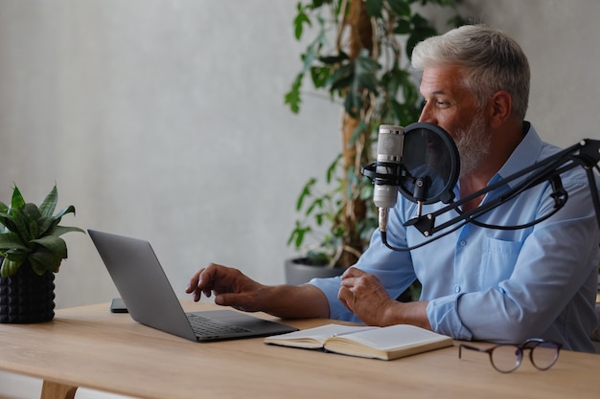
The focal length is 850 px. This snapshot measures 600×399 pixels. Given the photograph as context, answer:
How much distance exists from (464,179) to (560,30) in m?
1.68

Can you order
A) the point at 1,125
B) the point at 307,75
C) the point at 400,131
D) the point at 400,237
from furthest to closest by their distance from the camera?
1. the point at 1,125
2. the point at 307,75
3. the point at 400,237
4. the point at 400,131

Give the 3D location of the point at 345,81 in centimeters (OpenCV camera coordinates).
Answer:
(19, -48, 352)

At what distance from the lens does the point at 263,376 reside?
1339 millimetres

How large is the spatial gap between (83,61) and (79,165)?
0.57 metres

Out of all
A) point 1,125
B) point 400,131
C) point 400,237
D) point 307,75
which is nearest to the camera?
point 400,131

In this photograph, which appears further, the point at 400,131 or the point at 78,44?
the point at 78,44

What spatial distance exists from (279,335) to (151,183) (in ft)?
9.65

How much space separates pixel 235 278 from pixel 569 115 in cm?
206

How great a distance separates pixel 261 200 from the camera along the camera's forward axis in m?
4.21

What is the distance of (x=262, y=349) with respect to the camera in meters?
1.56

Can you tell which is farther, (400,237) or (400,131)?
(400,237)

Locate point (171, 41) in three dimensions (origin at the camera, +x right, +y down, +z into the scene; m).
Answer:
(-0.66, -0.81, 4.37)

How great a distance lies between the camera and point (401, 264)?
2146mm

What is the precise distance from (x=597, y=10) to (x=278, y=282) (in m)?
1.90

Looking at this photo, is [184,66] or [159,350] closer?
[159,350]

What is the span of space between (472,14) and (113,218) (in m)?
2.20

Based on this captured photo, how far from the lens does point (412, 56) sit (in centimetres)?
202

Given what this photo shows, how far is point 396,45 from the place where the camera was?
3.66m

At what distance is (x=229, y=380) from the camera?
1.31m

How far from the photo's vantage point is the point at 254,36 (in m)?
4.16

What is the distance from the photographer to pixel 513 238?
73.9 inches

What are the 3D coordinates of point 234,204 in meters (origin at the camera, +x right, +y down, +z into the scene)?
(-0.33, 0.02, 4.28)
